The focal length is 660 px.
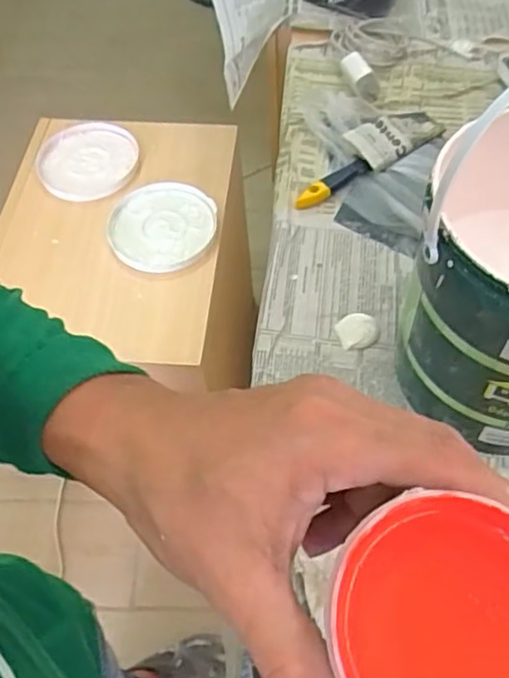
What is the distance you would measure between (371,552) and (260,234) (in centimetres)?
184.1

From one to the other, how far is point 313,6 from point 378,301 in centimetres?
51.3

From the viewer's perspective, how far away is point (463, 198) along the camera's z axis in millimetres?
517

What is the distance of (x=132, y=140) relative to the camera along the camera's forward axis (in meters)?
1.176

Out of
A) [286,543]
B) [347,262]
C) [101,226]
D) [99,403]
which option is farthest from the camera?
[101,226]

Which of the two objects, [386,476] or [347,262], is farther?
[347,262]

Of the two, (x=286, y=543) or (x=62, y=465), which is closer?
(x=286, y=543)

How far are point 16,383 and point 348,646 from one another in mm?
165

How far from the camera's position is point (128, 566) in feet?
4.415

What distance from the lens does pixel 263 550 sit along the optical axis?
9.05 inches

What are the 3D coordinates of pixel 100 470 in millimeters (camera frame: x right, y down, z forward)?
(-60, 51, 262)

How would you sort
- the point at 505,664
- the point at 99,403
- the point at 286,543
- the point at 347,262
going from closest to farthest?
the point at 505,664, the point at 286,543, the point at 99,403, the point at 347,262

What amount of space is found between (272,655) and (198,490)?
2.26 inches

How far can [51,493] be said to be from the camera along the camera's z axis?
1457mm

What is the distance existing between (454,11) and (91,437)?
32.43 inches

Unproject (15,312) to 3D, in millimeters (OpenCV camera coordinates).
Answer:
(-115, -13, 319)

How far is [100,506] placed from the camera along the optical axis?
1.432 meters

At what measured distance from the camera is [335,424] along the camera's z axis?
0.227 meters

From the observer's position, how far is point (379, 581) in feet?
0.712

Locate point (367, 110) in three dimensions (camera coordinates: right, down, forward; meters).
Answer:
(0.130, -0.264, 0.739)

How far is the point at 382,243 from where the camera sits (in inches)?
25.68

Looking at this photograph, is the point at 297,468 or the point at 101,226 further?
the point at 101,226

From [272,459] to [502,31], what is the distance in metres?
0.820
